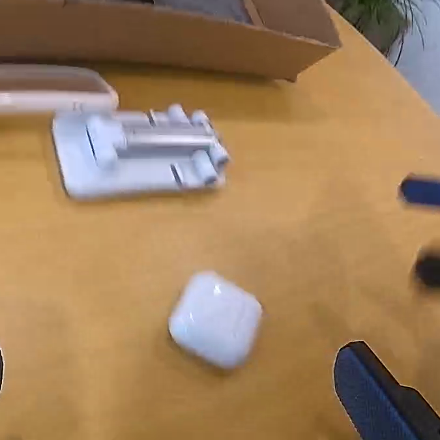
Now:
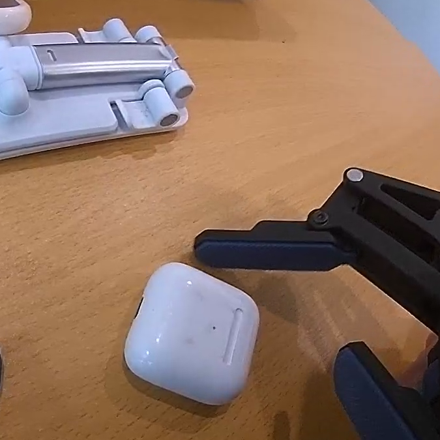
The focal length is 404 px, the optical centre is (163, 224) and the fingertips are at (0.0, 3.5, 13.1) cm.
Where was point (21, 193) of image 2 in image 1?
[108, 223]
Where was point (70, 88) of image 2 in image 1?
[144, 154]
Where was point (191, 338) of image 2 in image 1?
[211, 318]
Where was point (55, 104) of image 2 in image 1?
[134, 164]
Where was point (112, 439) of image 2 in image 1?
[154, 383]
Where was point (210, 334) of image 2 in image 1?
[224, 316]
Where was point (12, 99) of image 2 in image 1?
[106, 159]
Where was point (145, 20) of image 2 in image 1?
[199, 103]
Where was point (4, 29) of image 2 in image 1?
[99, 109]
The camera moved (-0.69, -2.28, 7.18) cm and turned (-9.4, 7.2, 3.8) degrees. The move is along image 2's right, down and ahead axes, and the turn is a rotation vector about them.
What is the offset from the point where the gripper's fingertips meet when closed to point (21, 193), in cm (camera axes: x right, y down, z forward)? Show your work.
In image 1: (108, 223)
Lens distortion: small
Corrected for the turn = (108, 223) rotated by (9.4, -7.2, -3.8) degrees = (52, 161)
Shift in y = 161 − 193 = -32 px
Pixels from centre = 161 − 224 = -63 px
Depth = (focal length × move down − pixels from centre × move ahead) ÷ shift = (404 × (-2.28) − (-63) × 7.18) ÷ (-32) = (-921.12 − (-452.34)) ÷ (-32) = -468.78 ÷ (-32) = 14.6 cm
Right of the camera ≈ -5.4 cm
Down from the camera ≈ -1.2 cm
From the fingertips = (right, down, depth) − fingertips = (-5.4, -1.2, 14.6) − (0.0, 3.5, 13.1) = (-5.4, -4.7, 1.5) cm
Would closing now pinch that exact spot? no
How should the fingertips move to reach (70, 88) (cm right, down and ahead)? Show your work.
In image 1: (144, 154)
Lens distortion: too large to triangulate
Estimated depth ≈ 15.6 cm
Right of the camera ≈ -3.8 cm
Down from the camera ≈ -5.6 cm
From the fingertips = (right, down, depth) − fingertips = (-3.8, -5.6, 15.6) − (0.0, 3.5, 13.1) = (-3.8, -9.1, 2.5) cm
Would closing now pinch that exact spot? no
